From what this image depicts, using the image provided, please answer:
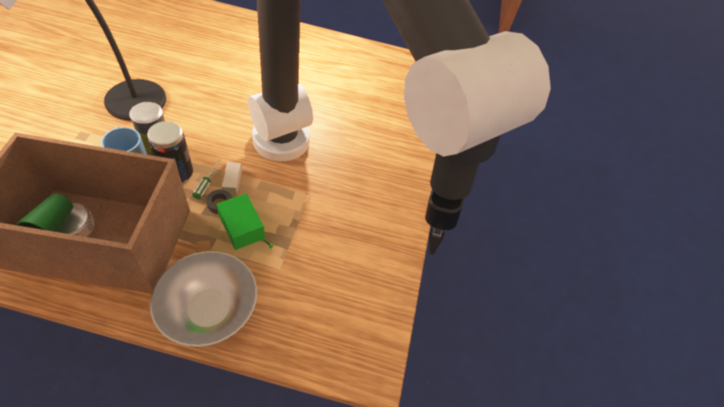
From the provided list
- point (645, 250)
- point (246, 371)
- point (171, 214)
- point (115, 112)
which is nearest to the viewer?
point (246, 371)

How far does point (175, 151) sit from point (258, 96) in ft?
0.71

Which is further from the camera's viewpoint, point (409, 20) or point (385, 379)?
point (385, 379)

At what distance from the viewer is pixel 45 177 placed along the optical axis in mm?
963

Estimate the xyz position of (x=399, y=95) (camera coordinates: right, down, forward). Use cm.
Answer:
(10.7, -30.8, 132.8)

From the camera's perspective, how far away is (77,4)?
1392mm

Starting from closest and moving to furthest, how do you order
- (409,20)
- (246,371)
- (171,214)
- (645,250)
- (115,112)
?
1. (409,20)
2. (246,371)
3. (171,214)
4. (115,112)
5. (645,250)

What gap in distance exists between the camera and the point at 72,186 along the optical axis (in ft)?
3.22

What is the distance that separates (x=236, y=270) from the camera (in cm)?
91.2

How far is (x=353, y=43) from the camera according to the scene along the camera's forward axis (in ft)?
4.75

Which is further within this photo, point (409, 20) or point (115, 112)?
point (115, 112)

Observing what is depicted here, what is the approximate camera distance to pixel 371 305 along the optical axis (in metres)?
0.94

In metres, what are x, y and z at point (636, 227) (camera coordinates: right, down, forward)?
(1.188, 0.103, 2.017)

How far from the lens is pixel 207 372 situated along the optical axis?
145.1cm

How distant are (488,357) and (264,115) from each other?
1122 millimetres

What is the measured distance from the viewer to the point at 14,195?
0.89 m

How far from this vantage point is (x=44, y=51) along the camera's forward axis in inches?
49.44

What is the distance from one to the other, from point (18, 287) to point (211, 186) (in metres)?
0.41

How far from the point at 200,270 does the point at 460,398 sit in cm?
99.8

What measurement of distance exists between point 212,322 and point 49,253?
0.991ft

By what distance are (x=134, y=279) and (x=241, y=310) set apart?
201 millimetres

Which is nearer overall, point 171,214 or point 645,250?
point 171,214

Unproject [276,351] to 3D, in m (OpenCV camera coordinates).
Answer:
(-0.158, 0.275, 0.862)
